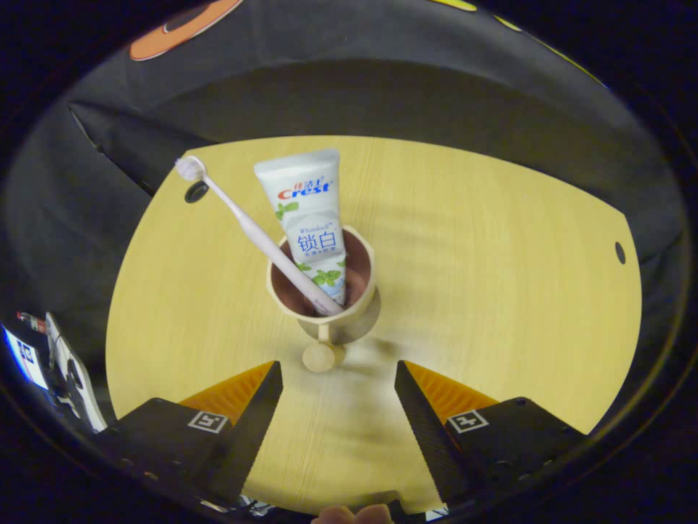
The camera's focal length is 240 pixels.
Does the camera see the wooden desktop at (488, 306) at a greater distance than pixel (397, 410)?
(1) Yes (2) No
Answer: (1)
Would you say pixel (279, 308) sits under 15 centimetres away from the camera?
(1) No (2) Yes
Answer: (1)
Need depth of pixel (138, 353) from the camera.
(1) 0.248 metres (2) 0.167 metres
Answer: (1)
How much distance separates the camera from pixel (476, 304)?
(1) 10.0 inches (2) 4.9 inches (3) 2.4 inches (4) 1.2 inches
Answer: (1)
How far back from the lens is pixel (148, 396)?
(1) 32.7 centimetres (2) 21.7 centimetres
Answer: (2)
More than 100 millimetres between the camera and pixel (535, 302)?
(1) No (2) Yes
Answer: (2)
